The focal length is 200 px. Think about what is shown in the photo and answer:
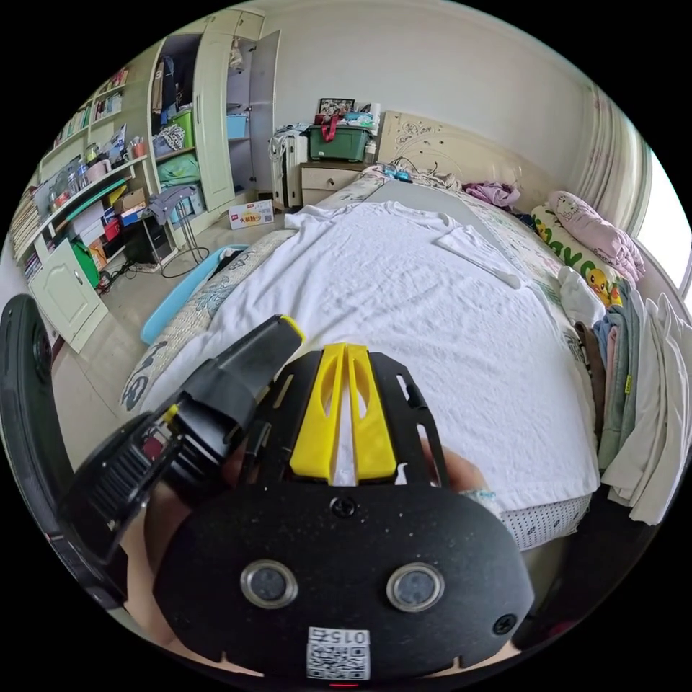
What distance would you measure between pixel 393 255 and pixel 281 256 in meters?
0.185

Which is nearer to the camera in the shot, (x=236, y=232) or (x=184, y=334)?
(x=184, y=334)

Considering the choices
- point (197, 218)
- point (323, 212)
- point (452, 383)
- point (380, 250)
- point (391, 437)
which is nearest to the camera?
point (391, 437)

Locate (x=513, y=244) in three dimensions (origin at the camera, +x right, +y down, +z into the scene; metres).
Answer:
(0.637, -0.403, 0.547)

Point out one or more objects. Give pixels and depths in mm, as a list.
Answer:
- white short sleeve shirt [403,301]: 242 mm

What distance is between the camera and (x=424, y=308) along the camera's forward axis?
23.9 cm

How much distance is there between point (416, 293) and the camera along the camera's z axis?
25.5 cm

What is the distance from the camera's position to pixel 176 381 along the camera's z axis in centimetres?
14.8

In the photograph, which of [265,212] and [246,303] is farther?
[265,212]

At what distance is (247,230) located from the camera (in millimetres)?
1435

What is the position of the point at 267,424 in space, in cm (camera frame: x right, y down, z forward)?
(-3.0, 2.9, 7.2)

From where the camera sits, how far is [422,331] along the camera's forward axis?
0.707ft

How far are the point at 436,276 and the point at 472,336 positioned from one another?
0.399ft

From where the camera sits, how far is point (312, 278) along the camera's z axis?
0.254 metres

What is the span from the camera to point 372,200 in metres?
0.574

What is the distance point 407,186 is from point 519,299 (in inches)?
41.16

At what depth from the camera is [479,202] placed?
105.7 centimetres

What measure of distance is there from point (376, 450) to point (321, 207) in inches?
27.88
